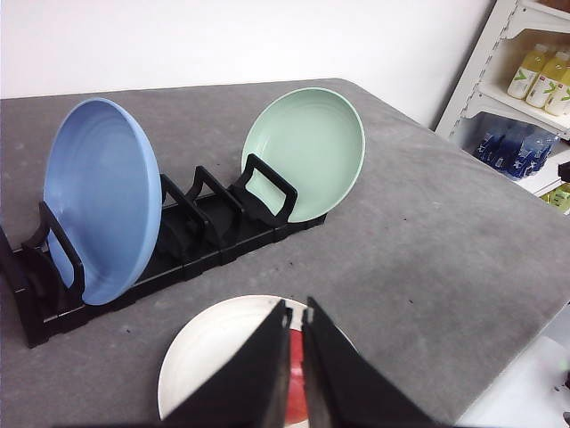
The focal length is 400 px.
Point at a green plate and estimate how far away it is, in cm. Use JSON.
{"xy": [307, 135], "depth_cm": 61.1}
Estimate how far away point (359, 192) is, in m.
0.729
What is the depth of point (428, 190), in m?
0.792
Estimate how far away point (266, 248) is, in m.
0.558
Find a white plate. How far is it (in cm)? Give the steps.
Position in the image: (210, 339)
Edges: (158, 392), (255, 295)
Apparent size = sqrt((255 - 158)^2 + (392 - 295)^2) = 137 px
True size ≈ 13.8 cm
Distance from the camera = focal length * true size / apparent size = 400 * 13.8 / 137 = 40.3 cm
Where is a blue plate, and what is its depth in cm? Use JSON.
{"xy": [101, 187], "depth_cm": 43.6}
